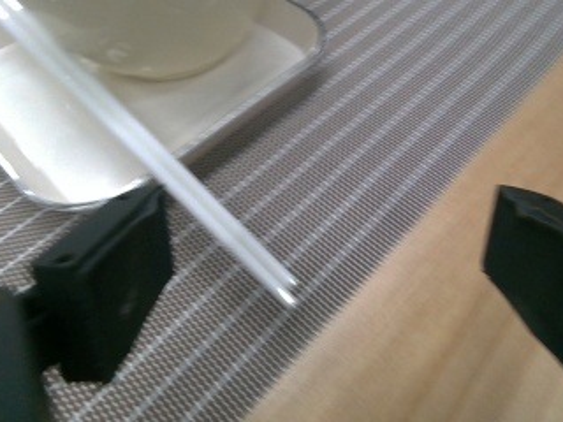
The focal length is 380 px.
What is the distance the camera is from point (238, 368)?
0.413 ft

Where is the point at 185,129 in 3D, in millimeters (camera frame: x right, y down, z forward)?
(-43, -37, 175)

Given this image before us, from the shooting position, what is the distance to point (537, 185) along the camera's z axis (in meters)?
0.155

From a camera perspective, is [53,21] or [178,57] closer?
[53,21]

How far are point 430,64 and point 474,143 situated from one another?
0.178 feet

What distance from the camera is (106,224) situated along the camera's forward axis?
0.255 ft

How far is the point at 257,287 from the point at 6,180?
0.121 metres

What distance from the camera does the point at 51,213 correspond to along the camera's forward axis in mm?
160

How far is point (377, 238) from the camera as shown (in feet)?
0.478

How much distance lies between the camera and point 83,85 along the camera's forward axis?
16.6 cm

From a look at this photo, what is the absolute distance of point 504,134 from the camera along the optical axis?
0.169 meters

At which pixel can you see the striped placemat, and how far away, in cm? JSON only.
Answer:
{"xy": [354, 132], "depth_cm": 17.3}

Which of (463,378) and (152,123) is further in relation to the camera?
(152,123)

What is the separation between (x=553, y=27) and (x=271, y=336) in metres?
0.228

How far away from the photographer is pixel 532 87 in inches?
7.22

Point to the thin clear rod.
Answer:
[143,150]

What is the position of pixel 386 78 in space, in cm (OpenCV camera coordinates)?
(5.3, -6.7, 19.0)

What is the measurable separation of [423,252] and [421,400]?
52 mm

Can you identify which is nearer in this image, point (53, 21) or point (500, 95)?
point (53, 21)
